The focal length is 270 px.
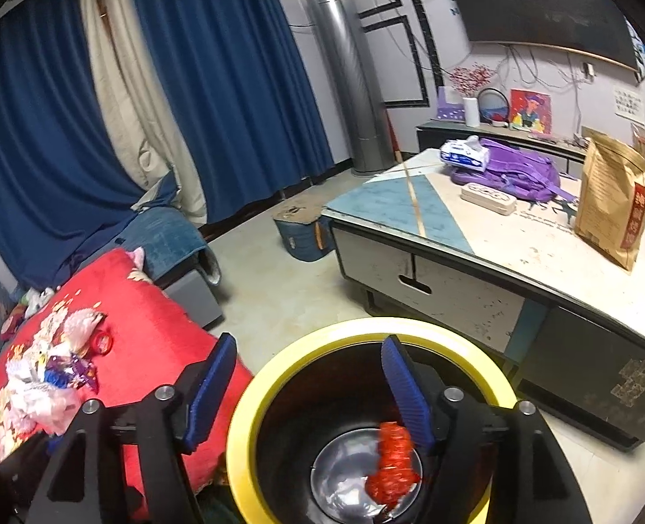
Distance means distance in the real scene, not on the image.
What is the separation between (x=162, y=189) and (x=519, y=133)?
2.138m

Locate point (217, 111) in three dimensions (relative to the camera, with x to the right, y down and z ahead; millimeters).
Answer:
(-705, -1045, 1556)

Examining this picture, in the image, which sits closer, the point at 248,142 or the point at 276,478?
the point at 276,478

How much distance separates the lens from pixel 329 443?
33.1 centimetres

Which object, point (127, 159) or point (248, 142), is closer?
point (127, 159)

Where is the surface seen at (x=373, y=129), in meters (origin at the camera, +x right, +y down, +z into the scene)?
(0.422, -1.073, 1.994)

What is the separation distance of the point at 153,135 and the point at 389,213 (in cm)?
150.4

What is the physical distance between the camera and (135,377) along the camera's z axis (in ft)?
0.729

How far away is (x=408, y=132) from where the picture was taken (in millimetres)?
2083

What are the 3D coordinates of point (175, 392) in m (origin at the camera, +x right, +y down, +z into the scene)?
(-0.045, 0.040, 0.068)

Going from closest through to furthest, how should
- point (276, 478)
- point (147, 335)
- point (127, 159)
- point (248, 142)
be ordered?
point (276, 478), point (147, 335), point (127, 159), point (248, 142)

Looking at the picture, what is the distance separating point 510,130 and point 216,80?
6.293ft

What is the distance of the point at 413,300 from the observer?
2.351ft

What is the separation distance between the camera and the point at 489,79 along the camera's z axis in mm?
1215

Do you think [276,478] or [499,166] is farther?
[499,166]

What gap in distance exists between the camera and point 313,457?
0.308 metres

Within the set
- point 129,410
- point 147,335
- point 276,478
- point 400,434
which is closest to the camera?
point 129,410

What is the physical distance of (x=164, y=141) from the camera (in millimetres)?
1347

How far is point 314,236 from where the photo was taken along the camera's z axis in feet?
4.240

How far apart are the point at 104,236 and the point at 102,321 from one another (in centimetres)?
132.1

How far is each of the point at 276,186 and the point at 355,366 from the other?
76.22 inches

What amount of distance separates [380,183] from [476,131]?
95.8 centimetres

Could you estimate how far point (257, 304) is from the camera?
3.954 feet
